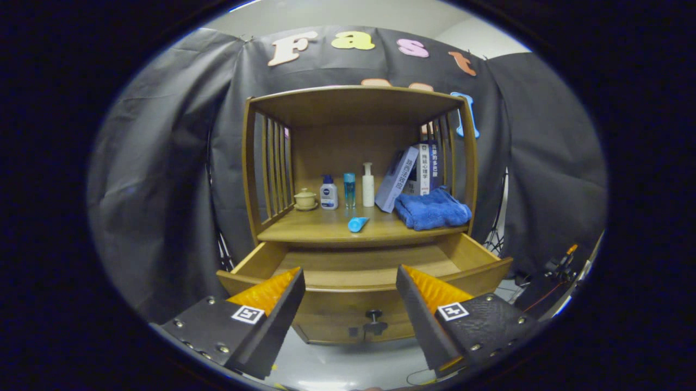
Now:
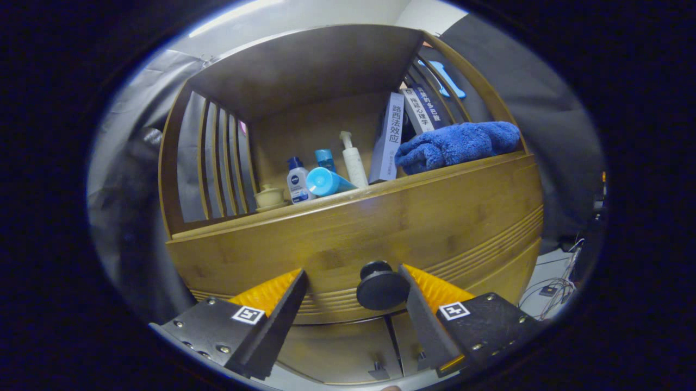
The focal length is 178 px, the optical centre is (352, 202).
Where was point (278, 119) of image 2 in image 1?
[317, 132]
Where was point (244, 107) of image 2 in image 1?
[290, 119]
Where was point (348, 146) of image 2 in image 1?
[367, 173]
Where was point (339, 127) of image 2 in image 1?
[364, 151]
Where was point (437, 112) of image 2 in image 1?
[437, 169]
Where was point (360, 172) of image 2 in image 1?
[370, 194]
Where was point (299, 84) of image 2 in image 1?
[342, 115]
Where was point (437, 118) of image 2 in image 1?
[435, 174]
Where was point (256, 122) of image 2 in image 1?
[297, 128]
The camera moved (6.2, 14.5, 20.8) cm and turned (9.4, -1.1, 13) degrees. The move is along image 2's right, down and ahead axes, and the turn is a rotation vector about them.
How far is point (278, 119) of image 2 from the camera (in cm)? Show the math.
Same point in image 1: (317, 132)
Lens distortion: too large to triangulate
Depth by eye ≈ 50.0 cm
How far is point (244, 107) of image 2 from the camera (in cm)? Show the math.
Same point in image 1: (290, 119)
Lens distortion: too large to triangulate
Depth by eye ≈ 38.8 cm
